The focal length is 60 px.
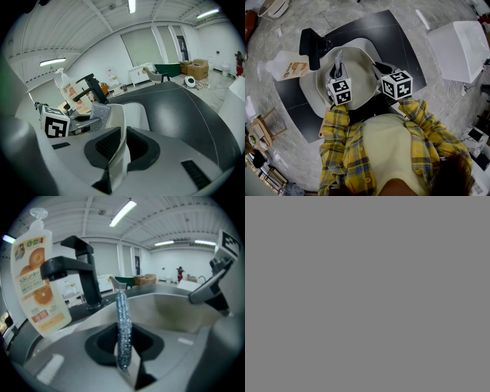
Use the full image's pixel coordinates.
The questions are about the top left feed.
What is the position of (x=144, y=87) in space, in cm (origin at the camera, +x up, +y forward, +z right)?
(6.0, 31.1, 12.2)

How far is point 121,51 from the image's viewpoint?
2169 millimetres

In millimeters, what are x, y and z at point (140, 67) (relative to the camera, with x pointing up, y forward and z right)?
(1241, 2136, 725)

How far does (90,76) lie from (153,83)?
2372mm

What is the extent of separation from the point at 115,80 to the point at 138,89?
0.957 m

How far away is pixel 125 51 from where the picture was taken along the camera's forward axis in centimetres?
215.0

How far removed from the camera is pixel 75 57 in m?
2.199

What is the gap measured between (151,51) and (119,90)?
92.85 inches

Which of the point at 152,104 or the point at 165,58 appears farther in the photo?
the point at 165,58

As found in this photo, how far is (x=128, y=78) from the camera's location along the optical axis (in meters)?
2.671

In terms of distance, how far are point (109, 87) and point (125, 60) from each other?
1526 millimetres

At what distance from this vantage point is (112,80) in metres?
2.596

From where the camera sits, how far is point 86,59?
2.402 meters

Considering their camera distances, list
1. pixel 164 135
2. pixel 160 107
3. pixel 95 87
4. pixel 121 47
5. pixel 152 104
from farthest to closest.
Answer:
1. pixel 121 47
2. pixel 95 87
3. pixel 152 104
4. pixel 160 107
5. pixel 164 135

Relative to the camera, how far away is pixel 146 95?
0.788ft

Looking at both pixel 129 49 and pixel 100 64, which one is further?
pixel 100 64

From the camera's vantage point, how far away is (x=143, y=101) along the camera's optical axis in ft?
0.711
